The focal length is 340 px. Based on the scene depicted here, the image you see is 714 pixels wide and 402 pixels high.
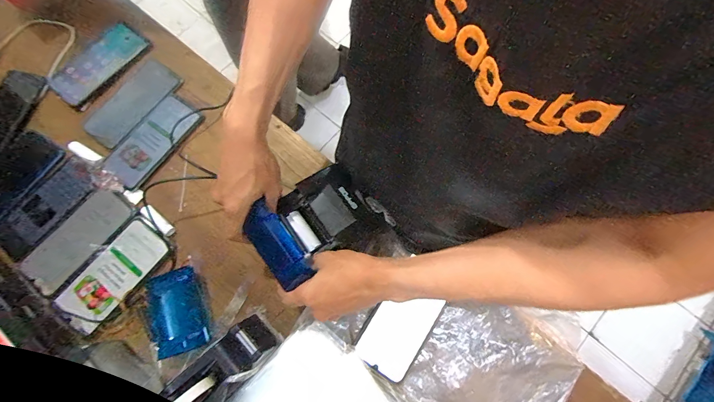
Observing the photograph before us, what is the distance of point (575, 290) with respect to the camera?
24.5 cm

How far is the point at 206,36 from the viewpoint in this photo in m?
1.41

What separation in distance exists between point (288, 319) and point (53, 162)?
0.46m

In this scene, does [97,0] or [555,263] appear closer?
[555,263]

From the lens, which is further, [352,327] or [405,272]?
[352,327]

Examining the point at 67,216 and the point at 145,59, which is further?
the point at 145,59

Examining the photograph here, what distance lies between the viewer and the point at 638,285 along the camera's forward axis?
0.22 metres

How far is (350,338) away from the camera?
460mm

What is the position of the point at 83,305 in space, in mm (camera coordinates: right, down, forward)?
(-384, 146, 471)

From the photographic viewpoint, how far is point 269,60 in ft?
1.14

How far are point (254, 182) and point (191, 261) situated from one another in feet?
0.68

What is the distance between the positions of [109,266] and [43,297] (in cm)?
9.2

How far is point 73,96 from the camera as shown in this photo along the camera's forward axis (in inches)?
21.75

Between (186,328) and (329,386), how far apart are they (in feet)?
0.70

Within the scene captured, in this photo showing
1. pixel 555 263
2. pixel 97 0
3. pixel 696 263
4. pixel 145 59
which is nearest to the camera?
pixel 696 263

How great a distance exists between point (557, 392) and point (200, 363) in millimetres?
453

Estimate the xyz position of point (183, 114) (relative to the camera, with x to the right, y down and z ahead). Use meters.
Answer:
(-0.279, -0.138, 0.537)

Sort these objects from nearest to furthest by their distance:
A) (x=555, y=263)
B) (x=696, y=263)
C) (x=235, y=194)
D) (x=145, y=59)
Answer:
(x=696, y=263), (x=555, y=263), (x=235, y=194), (x=145, y=59)

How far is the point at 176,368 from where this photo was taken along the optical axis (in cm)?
45.9

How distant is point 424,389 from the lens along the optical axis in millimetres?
438

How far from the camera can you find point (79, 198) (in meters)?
0.51

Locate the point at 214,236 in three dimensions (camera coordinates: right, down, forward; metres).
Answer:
(-0.216, 0.054, 0.508)

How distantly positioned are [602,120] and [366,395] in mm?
403
